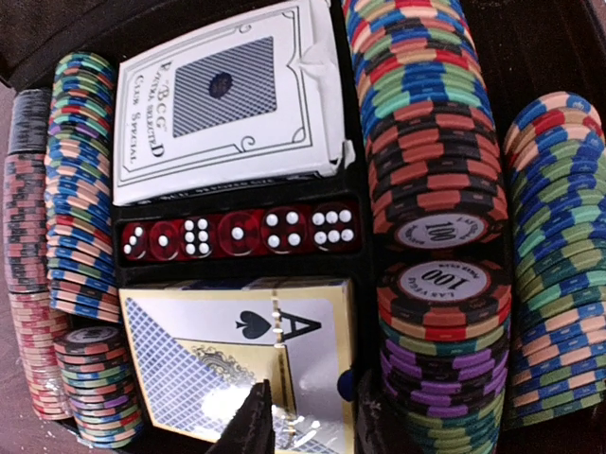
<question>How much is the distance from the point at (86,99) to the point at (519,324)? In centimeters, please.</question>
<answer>18 cm.</answer>
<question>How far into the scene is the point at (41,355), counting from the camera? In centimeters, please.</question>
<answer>11 cm.</answer>
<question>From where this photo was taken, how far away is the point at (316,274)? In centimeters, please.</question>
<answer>10 cm.</answer>
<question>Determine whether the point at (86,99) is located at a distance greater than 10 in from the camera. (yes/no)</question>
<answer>No.</answer>
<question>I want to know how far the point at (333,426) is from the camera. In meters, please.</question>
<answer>0.09 m.</answer>
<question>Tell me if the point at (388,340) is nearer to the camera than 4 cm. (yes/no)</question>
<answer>No.</answer>
